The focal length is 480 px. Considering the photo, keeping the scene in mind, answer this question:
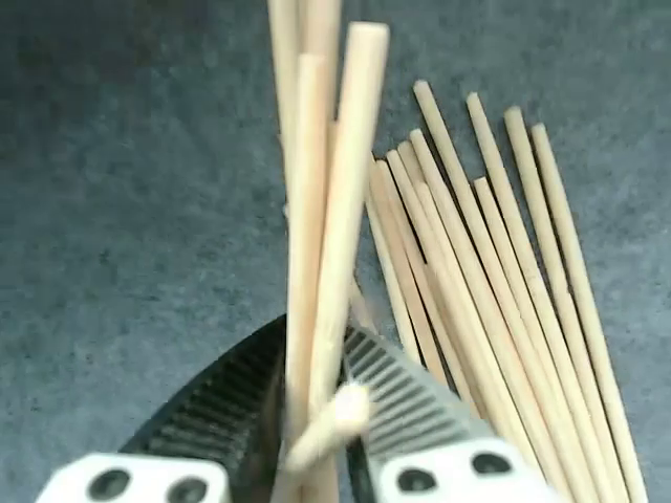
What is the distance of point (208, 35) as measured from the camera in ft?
0.742

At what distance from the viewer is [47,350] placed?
0.833 feet

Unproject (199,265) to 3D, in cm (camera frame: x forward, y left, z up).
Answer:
(23.7, 6.3, -0.9)

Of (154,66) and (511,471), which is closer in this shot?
(511,471)

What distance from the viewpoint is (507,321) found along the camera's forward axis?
0.210 m

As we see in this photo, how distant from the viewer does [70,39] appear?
0.783ft

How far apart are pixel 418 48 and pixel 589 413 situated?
0.178 meters

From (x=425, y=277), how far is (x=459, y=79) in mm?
90

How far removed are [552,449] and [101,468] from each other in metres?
0.191

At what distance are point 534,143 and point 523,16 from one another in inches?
2.13

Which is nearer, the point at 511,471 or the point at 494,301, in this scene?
the point at 511,471

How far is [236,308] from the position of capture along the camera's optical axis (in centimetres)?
23.6

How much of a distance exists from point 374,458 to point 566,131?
0.600 feet

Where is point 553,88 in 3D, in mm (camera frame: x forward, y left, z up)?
(210, -99, 69)

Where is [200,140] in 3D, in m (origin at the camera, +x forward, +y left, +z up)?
(0.231, 0.061, 0.051)

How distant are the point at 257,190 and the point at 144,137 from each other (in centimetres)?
6.3

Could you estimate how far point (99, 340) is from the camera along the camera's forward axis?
0.816ft

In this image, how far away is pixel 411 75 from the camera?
215 millimetres

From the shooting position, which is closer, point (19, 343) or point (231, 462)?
point (231, 462)

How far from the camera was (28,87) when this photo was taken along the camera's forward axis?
0.245 metres

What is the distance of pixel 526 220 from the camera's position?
21.7 centimetres
